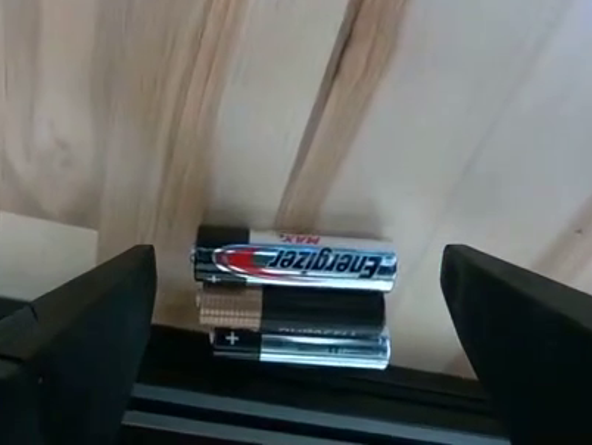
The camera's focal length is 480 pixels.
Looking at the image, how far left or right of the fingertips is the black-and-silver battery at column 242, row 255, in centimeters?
1.3 cm left
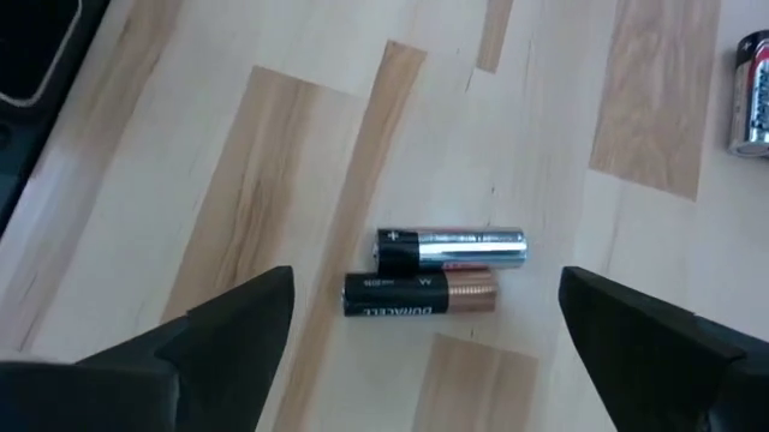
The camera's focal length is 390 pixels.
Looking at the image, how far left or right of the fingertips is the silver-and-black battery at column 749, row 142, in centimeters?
12.8 cm right
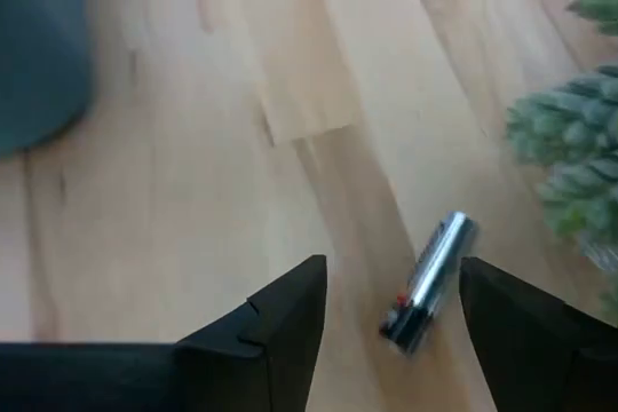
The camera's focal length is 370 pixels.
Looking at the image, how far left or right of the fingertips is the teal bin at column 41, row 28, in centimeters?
11.4 cm left
